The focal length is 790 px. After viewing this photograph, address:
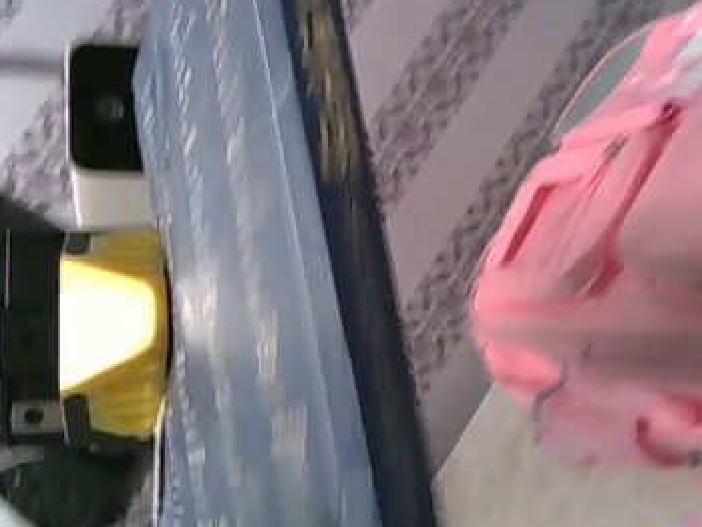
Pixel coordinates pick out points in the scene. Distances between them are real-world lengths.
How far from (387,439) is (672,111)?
1.390ft

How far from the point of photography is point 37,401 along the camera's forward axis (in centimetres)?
24.5

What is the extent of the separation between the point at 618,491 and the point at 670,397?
14.2cm

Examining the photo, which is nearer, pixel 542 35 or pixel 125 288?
pixel 125 288

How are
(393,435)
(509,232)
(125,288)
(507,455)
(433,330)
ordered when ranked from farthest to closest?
(433,330), (507,455), (509,232), (125,288), (393,435)

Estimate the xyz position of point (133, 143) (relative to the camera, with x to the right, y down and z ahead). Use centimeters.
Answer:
(-6.8, -3.8, 25.0)

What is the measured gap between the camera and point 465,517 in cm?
66.6

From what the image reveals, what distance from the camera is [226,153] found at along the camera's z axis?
122 mm

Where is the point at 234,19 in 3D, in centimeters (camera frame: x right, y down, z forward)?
(-1.7, -3.5, 11.3)

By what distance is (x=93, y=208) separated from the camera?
252 mm

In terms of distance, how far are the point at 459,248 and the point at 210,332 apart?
696 millimetres

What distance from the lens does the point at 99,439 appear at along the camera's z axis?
0.706 feet

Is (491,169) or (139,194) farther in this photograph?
(491,169)

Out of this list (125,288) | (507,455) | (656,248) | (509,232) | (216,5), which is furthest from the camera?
(507,455)

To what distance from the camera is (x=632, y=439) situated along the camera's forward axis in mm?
414

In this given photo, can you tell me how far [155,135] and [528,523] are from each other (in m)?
0.476

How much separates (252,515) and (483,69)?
762mm

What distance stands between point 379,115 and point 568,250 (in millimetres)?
396

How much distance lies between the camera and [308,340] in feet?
0.297

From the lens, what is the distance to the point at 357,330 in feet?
0.272

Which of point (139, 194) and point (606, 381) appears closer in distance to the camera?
point (139, 194)

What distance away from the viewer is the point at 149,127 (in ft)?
0.652

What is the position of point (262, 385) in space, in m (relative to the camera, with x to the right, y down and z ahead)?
(-0.012, 0.017, 0.108)
